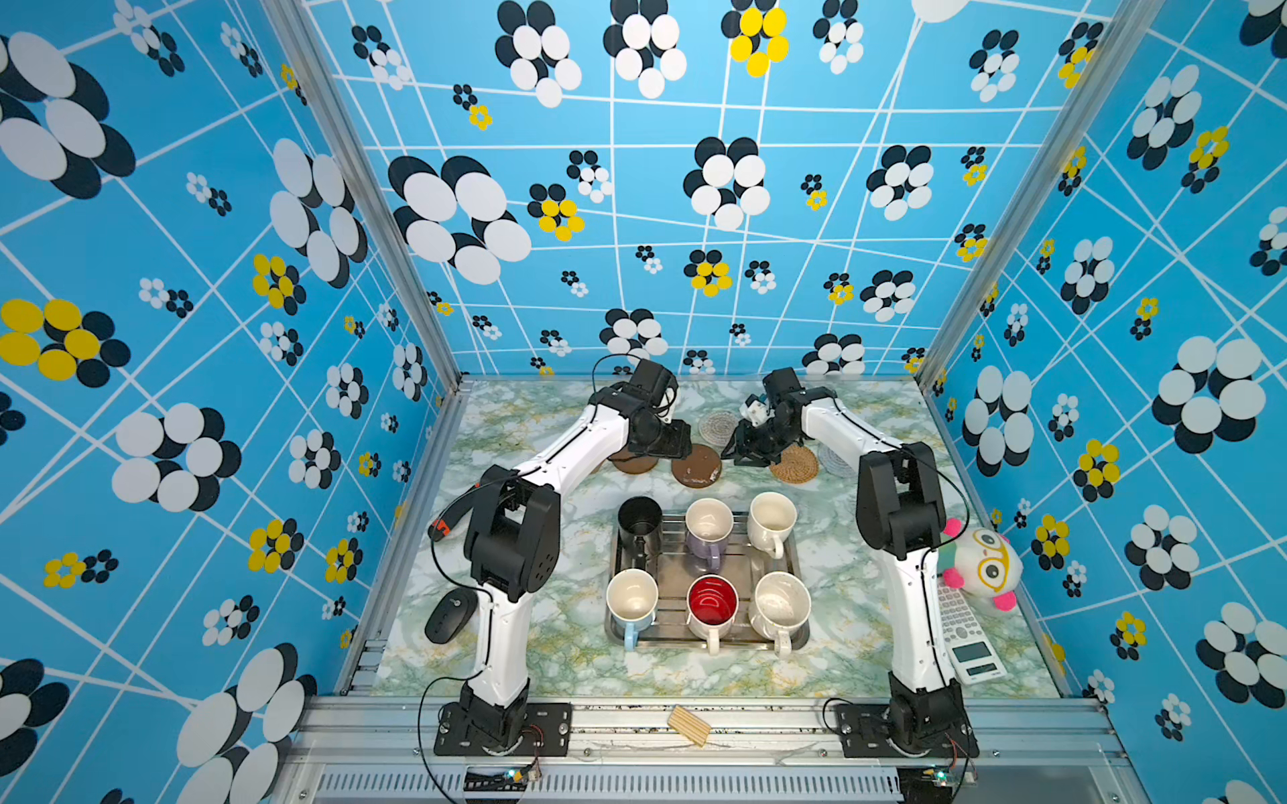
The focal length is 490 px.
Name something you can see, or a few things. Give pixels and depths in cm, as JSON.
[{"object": "white mug", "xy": [774, 508], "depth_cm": 90.7}, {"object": "purple mug", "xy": [709, 524], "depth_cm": 96.2}, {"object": "white calculator", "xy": [959, 621], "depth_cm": 84.1}, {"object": "white mug", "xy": [781, 604], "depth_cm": 86.6}, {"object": "black mug", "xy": [639, 520], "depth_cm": 94.8}, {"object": "metal tray", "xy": [712, 580], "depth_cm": 82.4}]
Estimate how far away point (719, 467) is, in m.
1.05
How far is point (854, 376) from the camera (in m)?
1.27
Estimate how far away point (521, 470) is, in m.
0.56
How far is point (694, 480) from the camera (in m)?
1.03
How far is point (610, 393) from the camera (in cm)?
71.9
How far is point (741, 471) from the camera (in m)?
1.06
